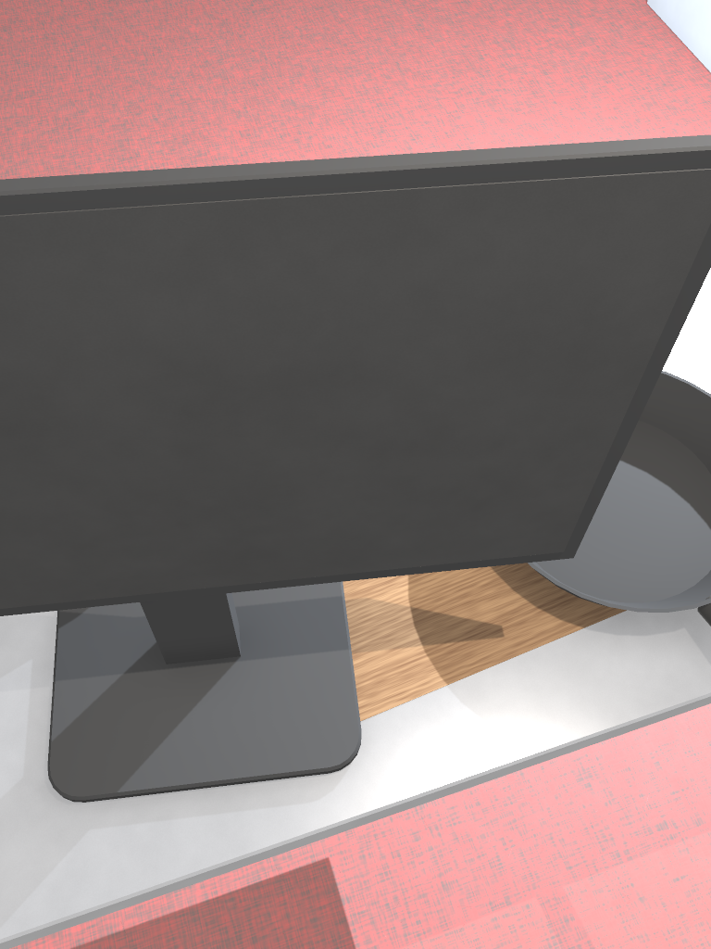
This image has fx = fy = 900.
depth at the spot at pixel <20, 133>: 2.40 m
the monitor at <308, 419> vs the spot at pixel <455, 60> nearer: The monitor at <308, 419>
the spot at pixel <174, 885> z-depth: 0.60 m
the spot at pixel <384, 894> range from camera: 1.40 m
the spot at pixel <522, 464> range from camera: 0.47 m
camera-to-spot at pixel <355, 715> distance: 0.64 m
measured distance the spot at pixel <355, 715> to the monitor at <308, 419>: 0.30 m
